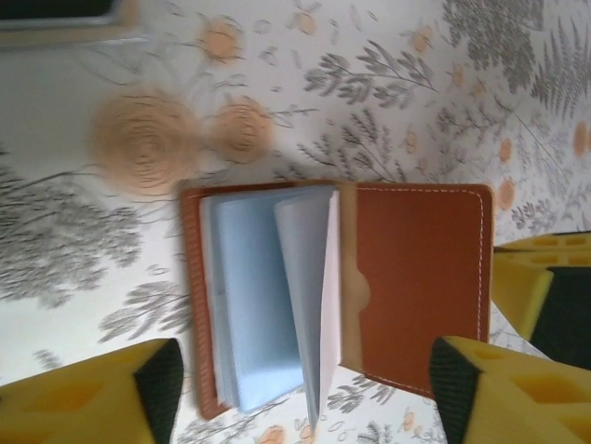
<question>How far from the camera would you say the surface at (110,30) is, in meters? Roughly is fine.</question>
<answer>approx. 0.13 meters</answer>
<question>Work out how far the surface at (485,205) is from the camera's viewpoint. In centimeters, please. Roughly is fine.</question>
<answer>approx. 14 centimeters</answer>
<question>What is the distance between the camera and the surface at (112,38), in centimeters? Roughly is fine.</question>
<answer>approx. 13 centimeters</answer>
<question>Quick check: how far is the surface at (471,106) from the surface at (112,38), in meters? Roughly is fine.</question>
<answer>approx. 0.24 meters</answer>
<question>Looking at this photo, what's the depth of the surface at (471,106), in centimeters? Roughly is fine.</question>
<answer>approx. 27 centimeters</answer>
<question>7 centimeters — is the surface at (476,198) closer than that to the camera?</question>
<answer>no</answer>
